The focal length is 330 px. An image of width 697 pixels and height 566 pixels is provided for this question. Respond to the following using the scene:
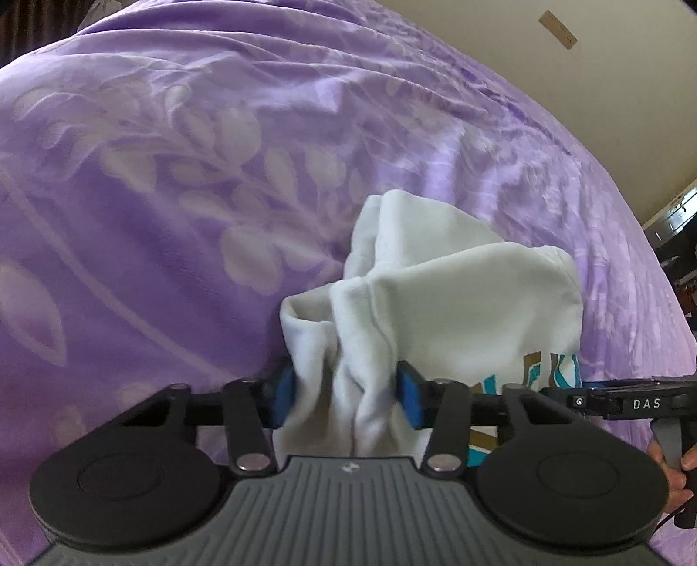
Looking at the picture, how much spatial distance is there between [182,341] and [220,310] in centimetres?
2.2

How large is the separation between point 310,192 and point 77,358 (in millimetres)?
148

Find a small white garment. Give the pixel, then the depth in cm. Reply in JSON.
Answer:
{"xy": [457, 296], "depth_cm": 16.4}

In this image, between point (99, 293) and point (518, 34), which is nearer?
point (99, 293)

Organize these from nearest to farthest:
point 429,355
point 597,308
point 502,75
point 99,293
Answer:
point 99,293
point 429,355
point 597,308
point 502,75

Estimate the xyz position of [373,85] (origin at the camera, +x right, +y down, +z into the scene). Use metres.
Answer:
(0.020, -0.193, 0.263)

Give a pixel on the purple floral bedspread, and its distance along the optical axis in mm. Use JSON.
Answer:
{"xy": [174, 174], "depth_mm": 132}

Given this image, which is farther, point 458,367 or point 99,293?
point 458,367

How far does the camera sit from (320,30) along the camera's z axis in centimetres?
28.0

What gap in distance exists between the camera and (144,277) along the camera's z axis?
0.115 m

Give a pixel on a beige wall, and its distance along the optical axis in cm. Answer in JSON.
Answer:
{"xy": [587, 86], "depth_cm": 118.2}

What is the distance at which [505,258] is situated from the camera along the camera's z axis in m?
0.179

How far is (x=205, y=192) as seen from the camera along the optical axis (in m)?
0.141

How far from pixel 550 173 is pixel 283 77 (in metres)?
0.501

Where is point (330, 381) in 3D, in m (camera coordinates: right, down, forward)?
(-0.009, 0.037, 0.129)

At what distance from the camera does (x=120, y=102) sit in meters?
0.117

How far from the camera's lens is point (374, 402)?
12.1 cm

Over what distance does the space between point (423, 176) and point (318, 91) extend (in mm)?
108

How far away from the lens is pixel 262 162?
166 mm

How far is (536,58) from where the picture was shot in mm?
1138
